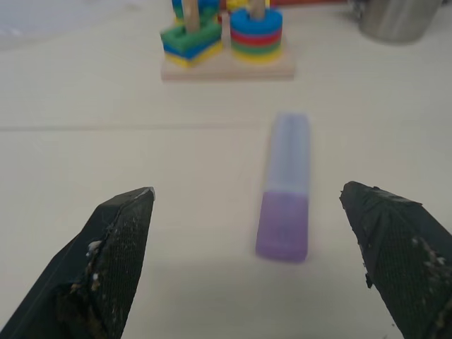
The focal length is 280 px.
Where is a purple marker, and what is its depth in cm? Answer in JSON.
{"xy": [281, 240], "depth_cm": 14.2}
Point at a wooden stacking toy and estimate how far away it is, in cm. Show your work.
Location: (191, 42)
Endpoints: (166, 58), (208, 19)
Size in pixels = √((208 - 166)² + (58 - 19)²) = 57 px
Real size ≈ 5.5 cm
Distance from the camera = focal length · real size / size in pixels = 280 · 5.5 / 57 = 27.0 cm
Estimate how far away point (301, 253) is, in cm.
14.0
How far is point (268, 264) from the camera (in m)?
0.148
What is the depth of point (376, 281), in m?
0.081
